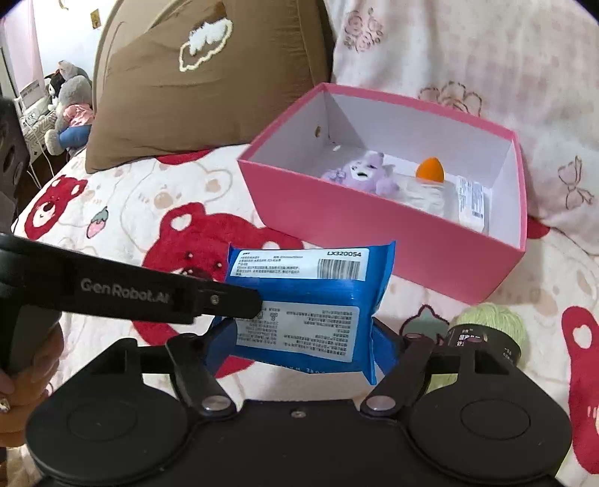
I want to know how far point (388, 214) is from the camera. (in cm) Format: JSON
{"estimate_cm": 22.6}
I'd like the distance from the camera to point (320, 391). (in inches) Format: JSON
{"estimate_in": 9.4}
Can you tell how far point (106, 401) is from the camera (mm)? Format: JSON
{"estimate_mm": 49}
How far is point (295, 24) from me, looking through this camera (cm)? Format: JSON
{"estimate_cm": 32.4}
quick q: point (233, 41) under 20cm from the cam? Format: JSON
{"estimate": false}
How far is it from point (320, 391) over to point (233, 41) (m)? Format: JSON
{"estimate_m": 0.517}
